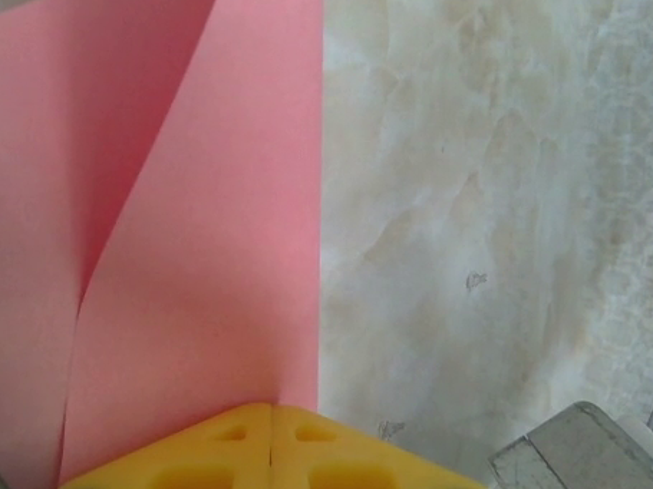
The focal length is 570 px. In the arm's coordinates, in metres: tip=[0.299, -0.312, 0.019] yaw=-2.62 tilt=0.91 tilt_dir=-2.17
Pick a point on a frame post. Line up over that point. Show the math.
Frame post: at (606, 481)
Where the gripper would land: (247, 423)
Offset right in the picture ≈ 0.026 m
Offset up in the picture ≈ -0.002 m
Picture right, in the arm's axes = (cos(yaw), sin(yaw)) = (cos(-2.62), sin(-2.62)) = (-0.867, -0.498)
Picture up, in the arm's axes = (-sin(yaw), cos(yaw)) = (0.498, -0.867)
Move = offset right × picture right + offset up × picture up = 0.026 × (-0.867, -0.498) + (-0.002) × (0.498, -0.867) = (-0.024, -0.011) m
Goal = tip + move = (0.299, -0.312) + (-0.024, -0.011) = (0.275, -0.323) m
Length of the move = √((-0.024)² + (-0.011)²) = 0.026 m
Lined up already (within 0.02 m)? 0.026 ≥ 0.02, so no
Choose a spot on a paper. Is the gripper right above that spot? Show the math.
Paper: at (204, 237)
Where the gripper would land: (247, 423)
Offset right in the picture ≈ -0.012 m
Offset up in the picture ≈ 0.033 m
Picture right, in the arm's axes = (cos(yaw), sin(yaw)) = (cos(-2.62), sin(-2.62)) = (-0.867, -0.498)
Picture up, in the arm's axes = (-sin(yaw), cos(yaw)) = (0.498, -0.867)
Move = offset right × picture right + offset up × picture up = -0.012 × (-0.867, -0.498) + 0.033 × (0.498, -0.867) = (0.027, -0.023) m
Goal = tip + move = (0.299, -0.312) + (0.027, -0.023) = (0.326, -0.335) m
Length of the move = √(0.027² + (-0.023)²) = 0.035 m
Lined up (within 0.02 m)? 0.035 ≥ 0.02, so no
